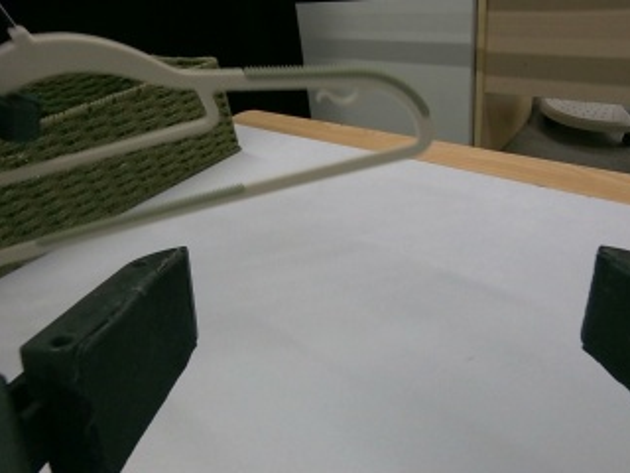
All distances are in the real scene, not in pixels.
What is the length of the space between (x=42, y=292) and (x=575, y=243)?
0.457 m

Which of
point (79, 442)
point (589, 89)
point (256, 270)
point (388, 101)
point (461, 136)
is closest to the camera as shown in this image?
point (79, 442)

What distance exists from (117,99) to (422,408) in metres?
0.423

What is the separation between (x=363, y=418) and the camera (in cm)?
24.0

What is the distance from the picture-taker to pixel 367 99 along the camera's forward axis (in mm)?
1706

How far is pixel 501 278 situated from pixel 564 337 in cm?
6.4

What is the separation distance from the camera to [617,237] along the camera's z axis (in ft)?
1.041

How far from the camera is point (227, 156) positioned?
1.912 feet

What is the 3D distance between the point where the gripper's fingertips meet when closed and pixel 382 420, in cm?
16.0

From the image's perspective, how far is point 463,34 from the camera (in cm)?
134.6

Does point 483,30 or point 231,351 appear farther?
point 483,30

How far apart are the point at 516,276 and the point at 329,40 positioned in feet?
5.189

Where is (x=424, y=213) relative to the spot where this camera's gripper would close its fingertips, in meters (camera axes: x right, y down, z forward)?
(0.084, -0.028, 0.282)

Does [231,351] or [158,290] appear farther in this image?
[231,351]

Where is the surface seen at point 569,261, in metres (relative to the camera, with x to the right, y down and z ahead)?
(0.193, 0.019, 0.308)

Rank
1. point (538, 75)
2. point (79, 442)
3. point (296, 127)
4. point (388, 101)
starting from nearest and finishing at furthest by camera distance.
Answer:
point (79, 442) → point (296, 127) → point (538, 75) → point (388, 101)

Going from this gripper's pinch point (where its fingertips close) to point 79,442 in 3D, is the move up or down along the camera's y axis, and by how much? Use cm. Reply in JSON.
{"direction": "down", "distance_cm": 2.4}

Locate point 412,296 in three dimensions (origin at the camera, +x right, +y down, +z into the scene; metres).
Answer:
(0.072, 0.044, 0.311)

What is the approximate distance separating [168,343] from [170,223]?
399mm

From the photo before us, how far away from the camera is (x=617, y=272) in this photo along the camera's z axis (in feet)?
0.251

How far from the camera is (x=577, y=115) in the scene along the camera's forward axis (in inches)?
63.37

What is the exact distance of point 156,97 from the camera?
0.493m

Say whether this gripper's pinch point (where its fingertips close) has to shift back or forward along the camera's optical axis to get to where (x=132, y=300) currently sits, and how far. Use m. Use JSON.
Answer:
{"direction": "back", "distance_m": 0.035}

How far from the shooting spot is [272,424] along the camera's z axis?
0.818ft

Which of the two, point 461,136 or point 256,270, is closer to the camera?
point 256,270

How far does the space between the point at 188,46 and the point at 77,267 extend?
41.40 inches

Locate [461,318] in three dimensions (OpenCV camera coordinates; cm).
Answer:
(10.1, 5.6, 28.5)
